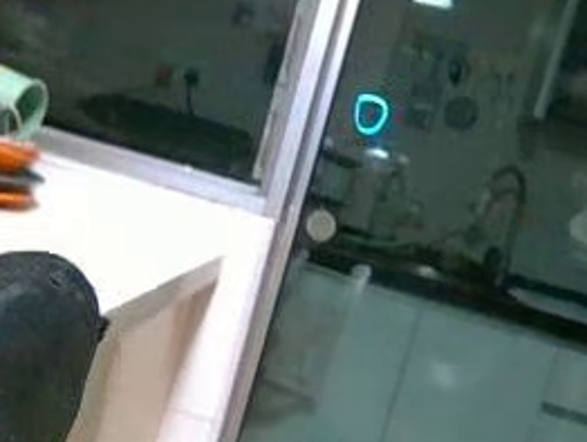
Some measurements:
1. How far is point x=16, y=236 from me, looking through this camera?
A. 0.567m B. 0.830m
B.
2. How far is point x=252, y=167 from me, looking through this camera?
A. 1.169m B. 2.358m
A.
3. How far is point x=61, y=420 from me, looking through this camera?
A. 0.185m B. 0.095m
B.
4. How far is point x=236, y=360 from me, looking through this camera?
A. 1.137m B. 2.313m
A.
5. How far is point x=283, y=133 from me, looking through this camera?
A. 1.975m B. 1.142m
B.
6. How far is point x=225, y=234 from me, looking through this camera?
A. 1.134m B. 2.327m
A.
